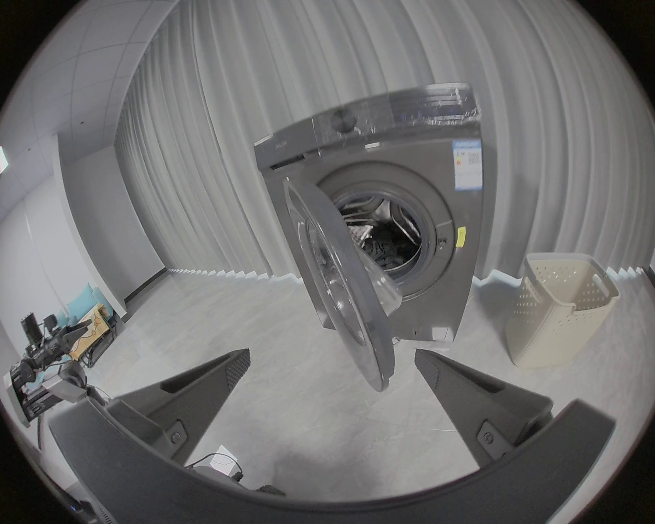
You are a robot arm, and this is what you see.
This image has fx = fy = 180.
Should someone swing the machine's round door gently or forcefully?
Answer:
Gently
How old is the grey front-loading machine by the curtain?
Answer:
Can't tell from the photo.
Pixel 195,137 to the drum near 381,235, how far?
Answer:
149.2 cm
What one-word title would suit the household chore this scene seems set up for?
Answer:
Laundry
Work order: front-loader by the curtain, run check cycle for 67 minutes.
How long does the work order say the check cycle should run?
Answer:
The check cycle should run for 67 minutes.
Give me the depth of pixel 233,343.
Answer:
92.1 cm
